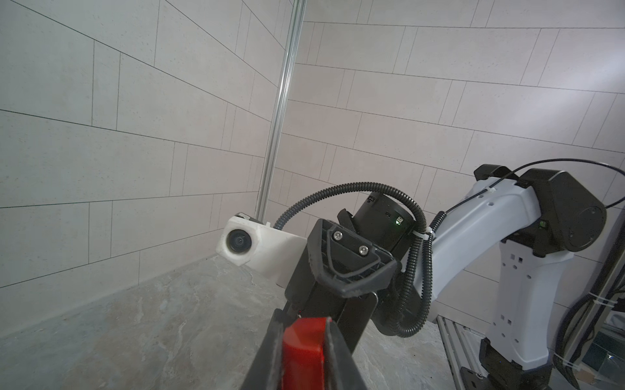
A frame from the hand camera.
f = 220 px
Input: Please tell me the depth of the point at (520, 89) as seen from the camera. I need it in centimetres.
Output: The estimated depth of the point at (520, 89) from the camera is 55.8 cm.
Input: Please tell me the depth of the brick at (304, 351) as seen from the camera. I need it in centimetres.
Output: The estimated depth of the brick at (304, 351) from the camera is 6.6 cm.
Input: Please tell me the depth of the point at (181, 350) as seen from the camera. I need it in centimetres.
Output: The estimated depth of the point at (181, 350) from the camera is 37.5 cm.
